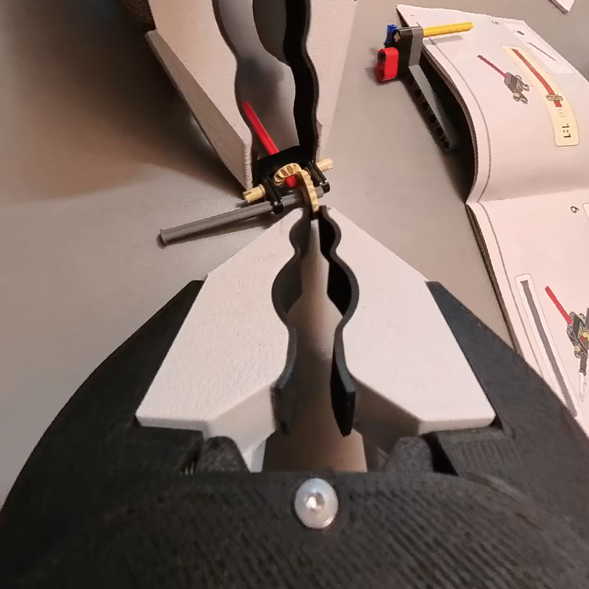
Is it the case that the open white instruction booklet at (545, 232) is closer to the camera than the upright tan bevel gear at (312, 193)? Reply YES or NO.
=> NO
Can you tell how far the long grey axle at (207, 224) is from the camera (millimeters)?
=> That's 141 millimeters.
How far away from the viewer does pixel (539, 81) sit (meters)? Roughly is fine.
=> About 0.19 meters from the camera.
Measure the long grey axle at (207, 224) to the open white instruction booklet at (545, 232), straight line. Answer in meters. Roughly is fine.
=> The distance is about 0.17 meters.
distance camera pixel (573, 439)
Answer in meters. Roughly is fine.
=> The camera is 0.06 meters from pixel (573, 439).
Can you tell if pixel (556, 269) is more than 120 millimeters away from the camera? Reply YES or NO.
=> YES
